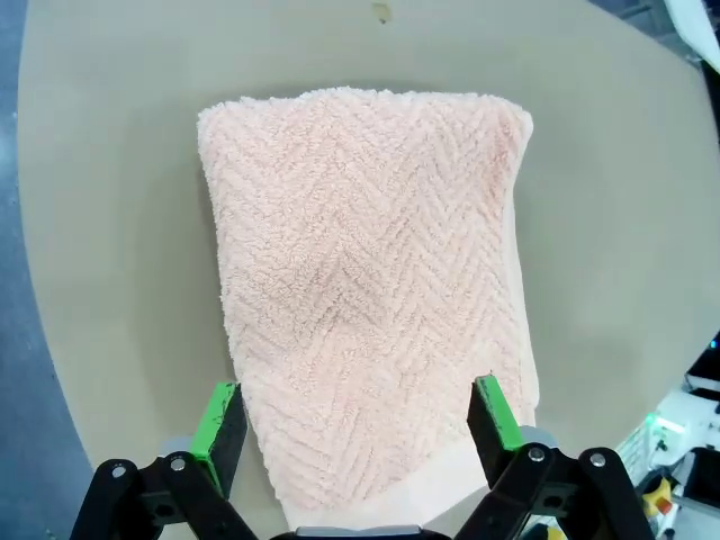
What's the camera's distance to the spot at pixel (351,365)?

I'd estimate 207 millimeters.

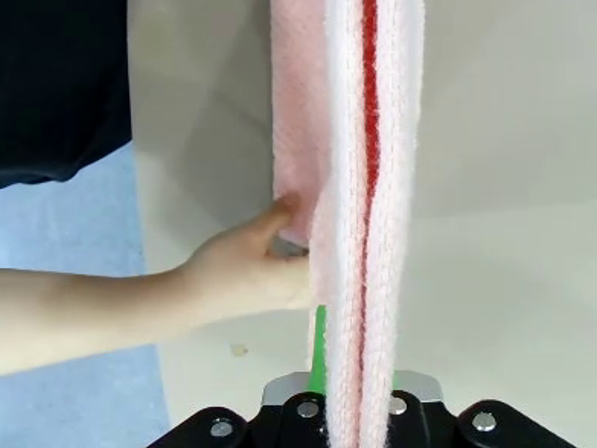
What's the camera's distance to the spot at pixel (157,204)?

I'd estimate 572 millimeters.

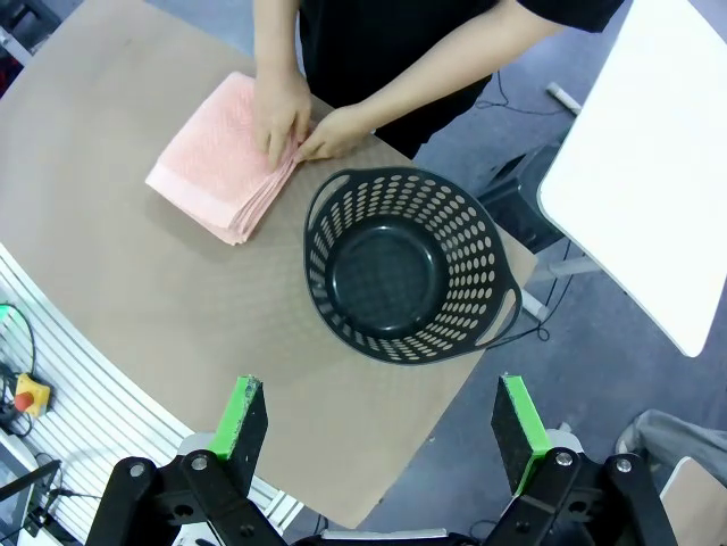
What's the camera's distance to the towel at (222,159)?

I'd estimate 616 millimeters.

